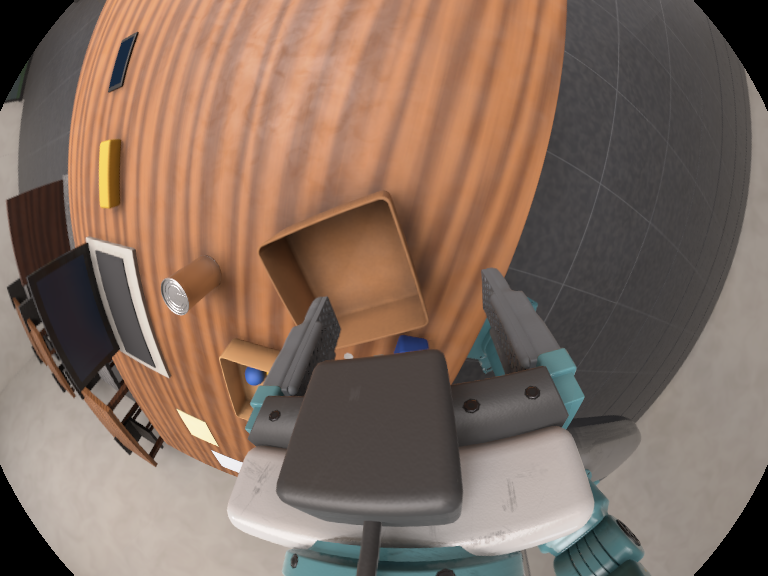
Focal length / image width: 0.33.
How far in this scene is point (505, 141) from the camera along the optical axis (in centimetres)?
27.3

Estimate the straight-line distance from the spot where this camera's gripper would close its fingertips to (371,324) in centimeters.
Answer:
19.2

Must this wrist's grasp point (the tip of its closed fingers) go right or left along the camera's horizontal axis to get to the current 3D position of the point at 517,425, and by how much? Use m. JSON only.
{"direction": "right", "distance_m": 0.019}

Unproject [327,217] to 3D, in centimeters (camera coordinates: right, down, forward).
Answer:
(-5.7, -7.1, 24.5)

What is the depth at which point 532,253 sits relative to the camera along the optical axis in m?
1.100

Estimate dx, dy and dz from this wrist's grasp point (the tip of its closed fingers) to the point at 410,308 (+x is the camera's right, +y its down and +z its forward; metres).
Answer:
(0.022, 0.019, 0.187)

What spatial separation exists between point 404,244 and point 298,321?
0.542 feet

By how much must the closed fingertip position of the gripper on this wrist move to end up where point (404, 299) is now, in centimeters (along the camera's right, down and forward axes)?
(1.6, 0.8, 21.4)

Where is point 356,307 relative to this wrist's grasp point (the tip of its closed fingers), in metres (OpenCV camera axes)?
(-0.056, 0.021, 0.230)

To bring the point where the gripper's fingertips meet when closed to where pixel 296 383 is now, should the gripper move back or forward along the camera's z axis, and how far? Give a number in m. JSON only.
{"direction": "back", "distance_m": 0.059}

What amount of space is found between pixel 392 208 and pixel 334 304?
0.646 feet

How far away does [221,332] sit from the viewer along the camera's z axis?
42.6cm

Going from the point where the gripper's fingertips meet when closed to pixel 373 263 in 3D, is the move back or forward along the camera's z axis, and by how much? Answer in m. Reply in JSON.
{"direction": "forward", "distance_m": 0.197}

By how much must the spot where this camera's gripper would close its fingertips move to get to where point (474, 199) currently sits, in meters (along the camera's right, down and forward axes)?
(0.107, -0.127, 0.155)

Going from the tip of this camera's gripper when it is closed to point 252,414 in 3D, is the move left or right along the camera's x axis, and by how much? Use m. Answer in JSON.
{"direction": "left", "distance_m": 0.067}

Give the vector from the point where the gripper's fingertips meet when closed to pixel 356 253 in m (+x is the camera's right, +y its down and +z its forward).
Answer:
(-0.052, -0.056, 0.191)

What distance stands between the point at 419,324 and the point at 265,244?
20.3cm

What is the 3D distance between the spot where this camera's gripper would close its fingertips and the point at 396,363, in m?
0.106

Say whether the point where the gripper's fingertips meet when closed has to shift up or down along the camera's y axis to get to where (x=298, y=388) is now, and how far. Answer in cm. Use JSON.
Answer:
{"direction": "down", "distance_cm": 3.4}

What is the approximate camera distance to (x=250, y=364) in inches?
15.08
